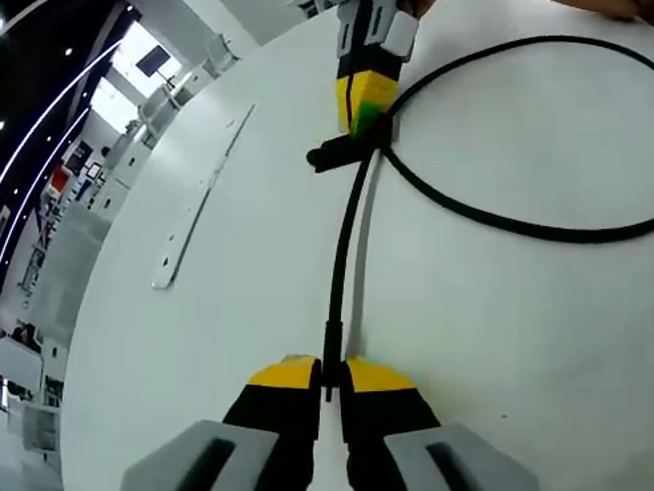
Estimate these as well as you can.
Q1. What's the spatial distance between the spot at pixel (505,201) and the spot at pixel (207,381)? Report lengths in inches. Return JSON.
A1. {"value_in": 8.3}

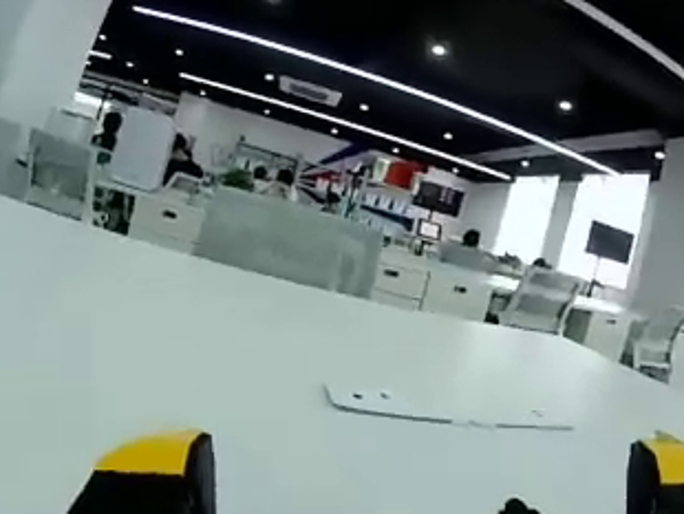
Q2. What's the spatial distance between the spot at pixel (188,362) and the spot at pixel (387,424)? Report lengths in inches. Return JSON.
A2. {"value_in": 7.8}

